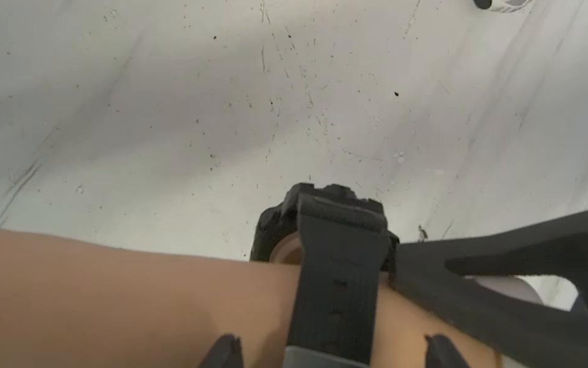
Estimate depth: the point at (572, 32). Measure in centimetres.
37.8

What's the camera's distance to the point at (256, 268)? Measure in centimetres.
12.6

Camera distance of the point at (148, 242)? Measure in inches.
11.3

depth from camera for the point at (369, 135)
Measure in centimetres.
32.4

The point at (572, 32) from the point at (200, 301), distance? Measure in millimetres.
437

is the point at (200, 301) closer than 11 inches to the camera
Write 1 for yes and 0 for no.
1

